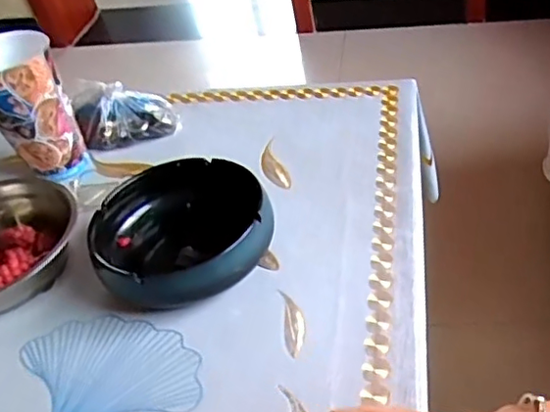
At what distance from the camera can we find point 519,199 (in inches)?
40.83

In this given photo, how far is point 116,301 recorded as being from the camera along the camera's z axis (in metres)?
0.56

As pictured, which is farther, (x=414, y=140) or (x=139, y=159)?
(x=139, y=159)

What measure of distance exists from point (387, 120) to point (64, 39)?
1748mm

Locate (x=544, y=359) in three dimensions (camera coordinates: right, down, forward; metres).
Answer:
(0.465, 0.267, 0.929)

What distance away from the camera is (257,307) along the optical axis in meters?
0.53

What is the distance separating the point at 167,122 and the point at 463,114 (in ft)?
3.97

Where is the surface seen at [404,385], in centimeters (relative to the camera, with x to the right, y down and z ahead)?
(10.2, 14.0, 44.0)

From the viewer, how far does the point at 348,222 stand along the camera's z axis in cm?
59.9

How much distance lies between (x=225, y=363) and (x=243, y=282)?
81 millimetres

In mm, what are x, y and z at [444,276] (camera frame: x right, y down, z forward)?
(313, 130, 1020)

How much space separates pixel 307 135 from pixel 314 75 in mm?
1269

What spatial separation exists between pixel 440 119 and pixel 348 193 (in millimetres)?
1211

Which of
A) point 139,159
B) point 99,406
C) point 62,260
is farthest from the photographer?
point 139,159

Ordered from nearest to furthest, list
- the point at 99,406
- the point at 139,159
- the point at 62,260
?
the point at 99,406, the point at 62,260, the point at 139,159

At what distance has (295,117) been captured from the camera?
2.483 feet

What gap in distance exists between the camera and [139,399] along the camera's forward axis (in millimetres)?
489

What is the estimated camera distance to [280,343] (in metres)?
0.50

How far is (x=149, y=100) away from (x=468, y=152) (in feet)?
4.04

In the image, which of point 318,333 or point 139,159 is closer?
point 318,333

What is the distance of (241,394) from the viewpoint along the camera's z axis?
47.2cm

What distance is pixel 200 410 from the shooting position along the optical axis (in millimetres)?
471
